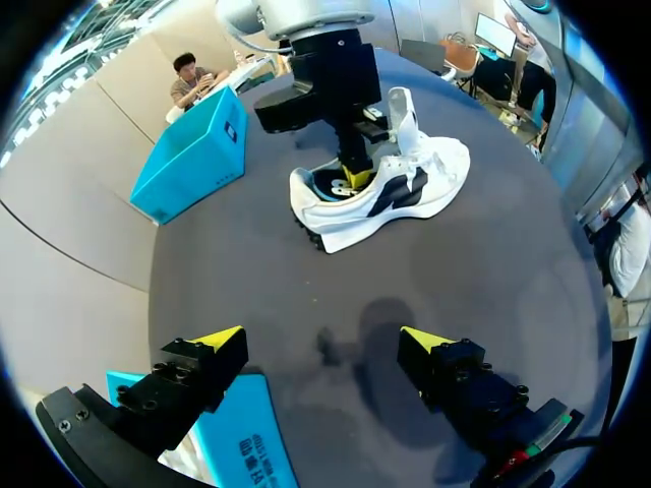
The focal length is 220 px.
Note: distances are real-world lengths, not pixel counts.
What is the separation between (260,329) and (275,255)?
118 mm

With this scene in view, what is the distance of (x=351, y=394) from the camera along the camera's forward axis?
8.80 inches

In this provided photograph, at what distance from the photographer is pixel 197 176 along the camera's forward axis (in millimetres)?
407

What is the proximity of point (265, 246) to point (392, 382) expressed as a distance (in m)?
0.279

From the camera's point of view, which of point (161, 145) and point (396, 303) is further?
point (161, 145)

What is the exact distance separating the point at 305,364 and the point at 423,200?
26.9cm

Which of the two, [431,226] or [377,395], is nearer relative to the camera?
[377,395]

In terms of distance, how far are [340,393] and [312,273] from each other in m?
0.171

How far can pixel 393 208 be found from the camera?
267mm

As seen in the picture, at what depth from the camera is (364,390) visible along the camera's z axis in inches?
8.73

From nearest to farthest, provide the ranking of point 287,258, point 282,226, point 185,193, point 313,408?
point 313,408
point 287,258
point 282,226
point 185,193

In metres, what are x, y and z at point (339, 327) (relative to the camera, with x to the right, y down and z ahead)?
(0.020, 0.102, 0.265)

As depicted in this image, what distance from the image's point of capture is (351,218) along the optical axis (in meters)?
0.255

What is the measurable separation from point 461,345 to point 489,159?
40.6cm

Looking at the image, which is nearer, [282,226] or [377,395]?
[377,395]

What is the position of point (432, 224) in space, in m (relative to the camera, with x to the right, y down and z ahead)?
(0.158, -0.036, 0.282)

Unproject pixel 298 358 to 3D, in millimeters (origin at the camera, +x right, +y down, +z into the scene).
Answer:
(-34, 147, 262)

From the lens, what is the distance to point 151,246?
144.6cm

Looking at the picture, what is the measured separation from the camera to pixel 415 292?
0.255 meters

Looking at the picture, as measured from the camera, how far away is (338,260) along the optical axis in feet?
0.994

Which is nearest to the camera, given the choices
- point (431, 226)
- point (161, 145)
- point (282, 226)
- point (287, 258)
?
point (431, 226)

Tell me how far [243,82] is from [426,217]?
6.017ft

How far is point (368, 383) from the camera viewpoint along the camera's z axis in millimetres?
224
